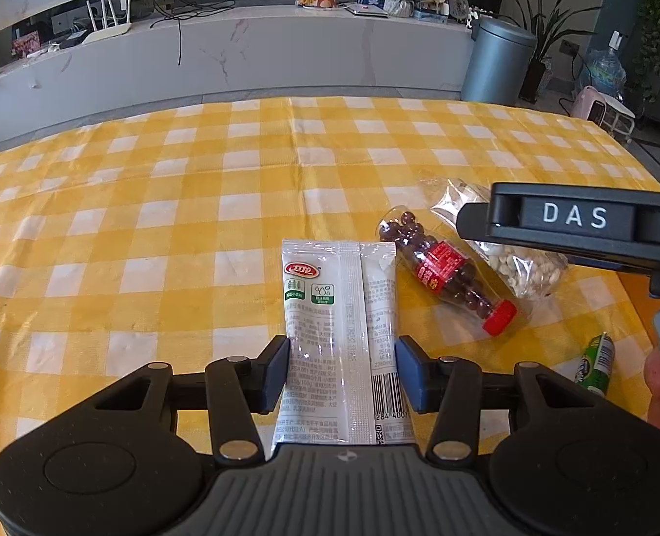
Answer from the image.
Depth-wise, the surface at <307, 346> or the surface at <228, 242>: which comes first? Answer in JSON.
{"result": "surface at <307, 346>"}
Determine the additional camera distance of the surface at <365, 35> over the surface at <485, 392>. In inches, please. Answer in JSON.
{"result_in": 43}
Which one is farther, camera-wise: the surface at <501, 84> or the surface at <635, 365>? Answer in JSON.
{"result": "surface at <501, 84>"}
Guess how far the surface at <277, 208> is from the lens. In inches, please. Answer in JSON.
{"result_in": 10}
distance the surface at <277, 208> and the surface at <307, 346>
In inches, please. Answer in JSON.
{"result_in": 5}
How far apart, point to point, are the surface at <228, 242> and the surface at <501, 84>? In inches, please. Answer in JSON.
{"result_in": 56}
